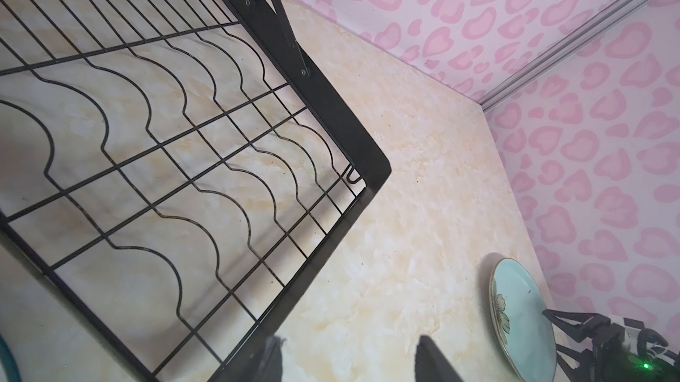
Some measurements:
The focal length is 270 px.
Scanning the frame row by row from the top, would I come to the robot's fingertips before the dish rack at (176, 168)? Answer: No
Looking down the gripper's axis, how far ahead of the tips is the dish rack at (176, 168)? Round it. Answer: 17 cm
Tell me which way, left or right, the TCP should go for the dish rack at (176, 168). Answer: Left
